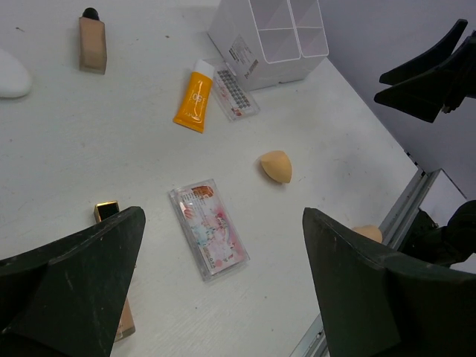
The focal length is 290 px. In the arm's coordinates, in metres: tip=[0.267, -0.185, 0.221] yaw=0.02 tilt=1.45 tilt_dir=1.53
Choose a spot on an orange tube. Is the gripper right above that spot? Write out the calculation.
Orange tube: at (190, 115)
Going straight down, the gripper lands at: (140, 287)
Offset right in the image ≈ 0.027 m
Offset up in the image ≈ 0.237 m
Image right, in the arm's axes = (cos(yaw), sin(yaw)) = (cos(0.02), sin(0.02)) = (1.000, 0.020)
Image up, in the arm's axes = (-sin(yaw), cos(yaw)) = (-0.020, 1.000)
Move = offset right · image right + offset up · image up = 0.027 · (1.000, 0.020) + 0.237 · (-0.020, 1.000) = (0.022, 0.238) m
Target = tip + move = (0.267, -0.185) + (0.022, 0.238) = (0.289, 0.053) m
Length of the move = √(0.022² + 0.238²) = 0.239 m
Lined up (within 0.02 m)? 0.239 ≥ 0.02, so no
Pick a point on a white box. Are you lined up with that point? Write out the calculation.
White box: at (271, 41)
Going straight down, the gripper lands at: (140, 287)
Offset right in the image ≈ 0.138 m
Offset up in the image ≈ 0.406 m
Image right, in the arm's axes = (cos(yaw), sin(yaw)) = (cos(0.02), sin(0.02)) = (1.000, 0.020)
Image up, in the arm's axes = (-sin(yaw), cos(yaw)) = (-0.020, 1.000)
Move = offset right · image right + offset up · image up = 0.138 · (1.000, 0.020) + 0.406 · (-0.020, 1.000) = (0.130, 0.409) m
Target = tip + move = (0.267, -0.185) + (0.130, 0.409) = (0.397, 0.224) m
Length of the move = √(0.130² + 0.409²) = 0.429 m
Lined up (within 0.02 m)? 0.429 ≥ 0.02, so no
